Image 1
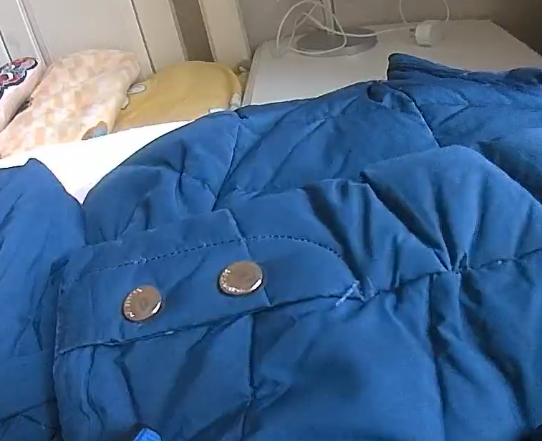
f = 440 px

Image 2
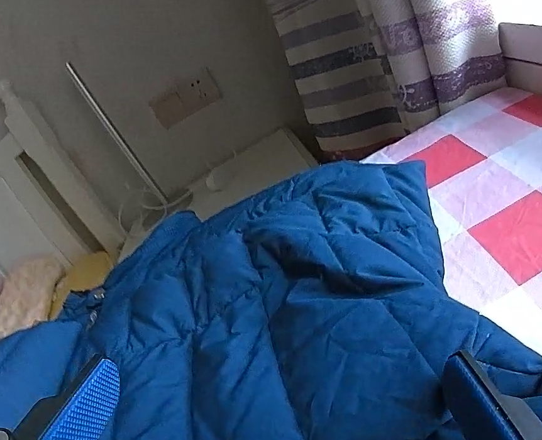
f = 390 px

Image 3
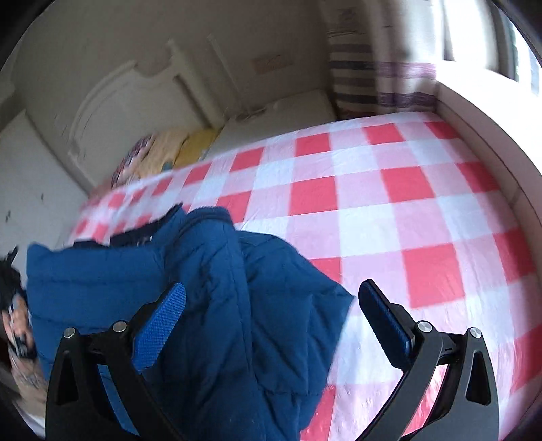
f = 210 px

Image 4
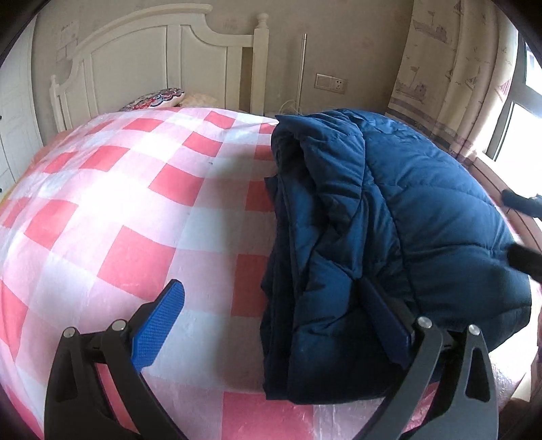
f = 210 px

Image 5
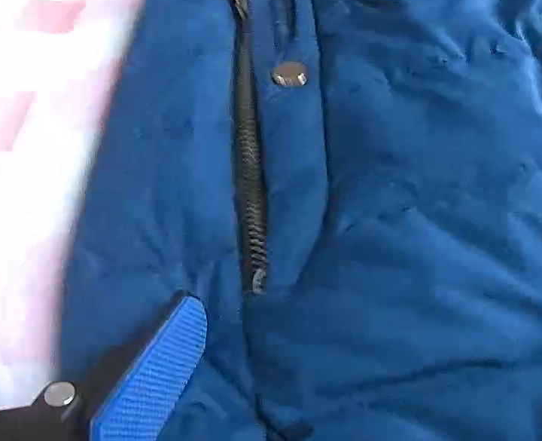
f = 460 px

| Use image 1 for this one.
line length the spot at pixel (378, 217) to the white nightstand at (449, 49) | 693 millimetres |
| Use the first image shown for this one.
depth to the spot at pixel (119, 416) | 112 millimetres |
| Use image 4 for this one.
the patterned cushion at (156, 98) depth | 664 millimetres |
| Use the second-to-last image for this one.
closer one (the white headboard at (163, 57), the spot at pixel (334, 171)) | The spot at pixel (334, 171) |
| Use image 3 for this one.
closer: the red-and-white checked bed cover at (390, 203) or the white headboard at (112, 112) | The red-and-white checked bed cover |
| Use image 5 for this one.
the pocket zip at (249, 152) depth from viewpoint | 152 millimetres |
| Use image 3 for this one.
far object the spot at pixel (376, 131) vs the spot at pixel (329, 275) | The spot at pixel (376, 131) |
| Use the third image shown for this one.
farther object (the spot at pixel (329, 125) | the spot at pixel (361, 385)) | The spot at pixel (329, 125) |
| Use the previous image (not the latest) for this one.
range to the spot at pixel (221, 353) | 119 millimetres |
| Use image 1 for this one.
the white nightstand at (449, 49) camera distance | 703 millimetres |
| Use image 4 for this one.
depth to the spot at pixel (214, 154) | 307 millimetres |
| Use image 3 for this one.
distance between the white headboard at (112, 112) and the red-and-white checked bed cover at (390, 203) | 1572 millimetres |
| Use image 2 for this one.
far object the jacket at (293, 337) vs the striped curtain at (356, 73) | The striped curtain |
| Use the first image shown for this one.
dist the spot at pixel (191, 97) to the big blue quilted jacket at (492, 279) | 696 millimetres |
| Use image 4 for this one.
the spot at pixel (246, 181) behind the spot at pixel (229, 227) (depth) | 59 millimetres |
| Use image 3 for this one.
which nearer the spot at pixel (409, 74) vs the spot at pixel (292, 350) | The spot at pixel (292, 350) |
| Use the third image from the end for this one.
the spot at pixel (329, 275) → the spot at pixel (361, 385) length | 105 millimetres |
